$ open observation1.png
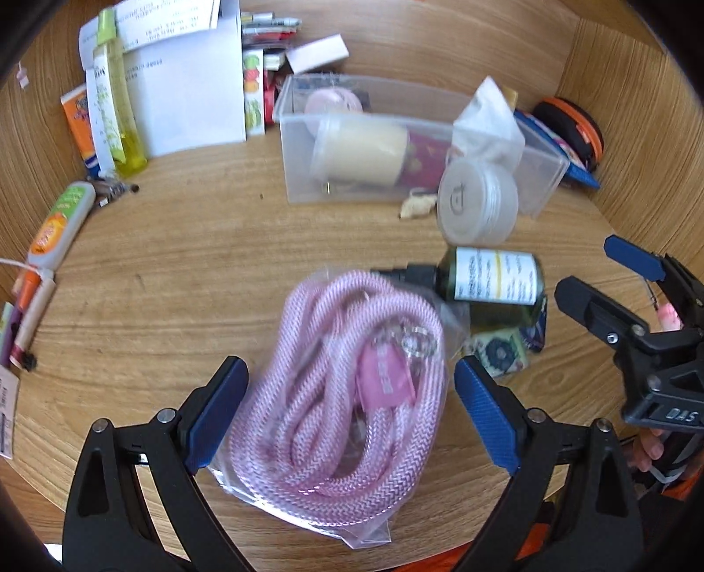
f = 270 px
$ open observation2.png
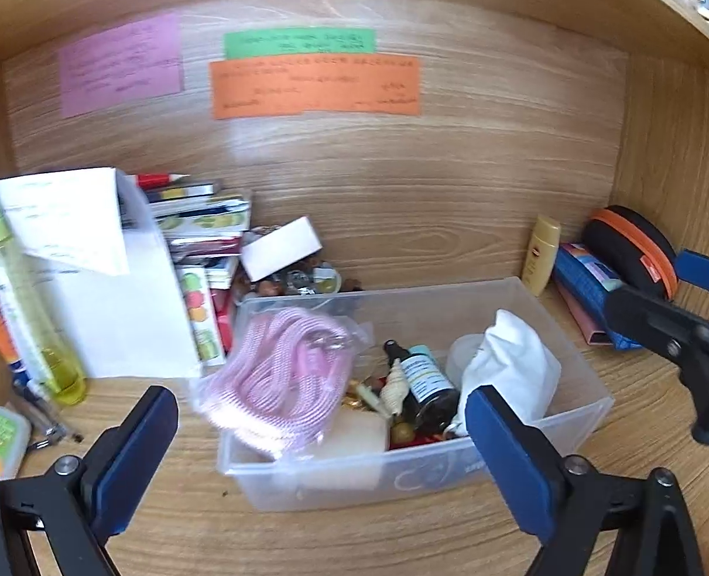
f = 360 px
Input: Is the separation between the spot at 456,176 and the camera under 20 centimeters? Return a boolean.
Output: false
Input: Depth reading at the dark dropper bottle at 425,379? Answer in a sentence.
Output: It's about 24.1 centimeters away.
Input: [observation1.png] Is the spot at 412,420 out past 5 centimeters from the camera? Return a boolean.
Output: true
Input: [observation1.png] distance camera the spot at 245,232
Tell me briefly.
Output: 17.4 centimeters, roughly.
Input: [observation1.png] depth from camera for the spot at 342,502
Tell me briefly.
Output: Approximately 6.8 centimeters.
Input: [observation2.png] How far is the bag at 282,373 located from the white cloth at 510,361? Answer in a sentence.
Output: It's about 14.5 centimeters.
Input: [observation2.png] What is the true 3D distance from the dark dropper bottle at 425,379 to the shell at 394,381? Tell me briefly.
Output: approx 2.2 centimeters
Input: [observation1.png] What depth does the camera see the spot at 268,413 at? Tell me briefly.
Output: Roughly 8.7 centimeters.
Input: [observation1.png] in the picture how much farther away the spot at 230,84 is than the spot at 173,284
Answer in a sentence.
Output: The gap is 6.3 centimeters.
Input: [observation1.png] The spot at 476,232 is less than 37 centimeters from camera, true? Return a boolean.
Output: true
